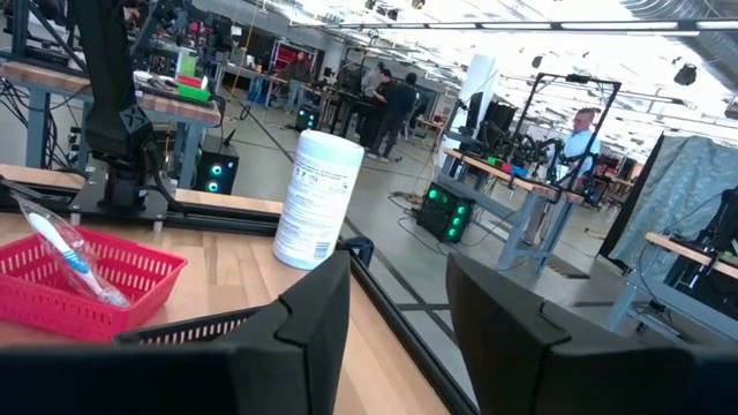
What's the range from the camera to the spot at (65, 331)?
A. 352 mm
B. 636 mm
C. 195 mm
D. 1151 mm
A. 352 mm
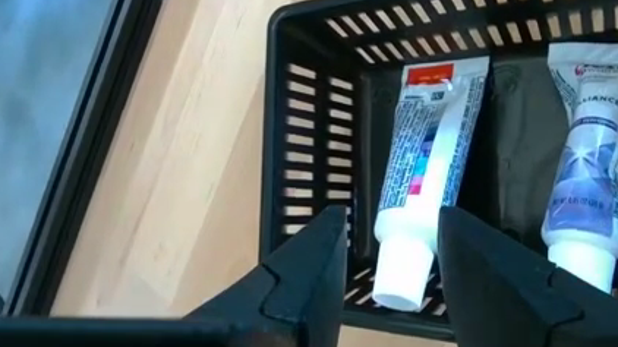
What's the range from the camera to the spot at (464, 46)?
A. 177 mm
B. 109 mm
A. 177 mm
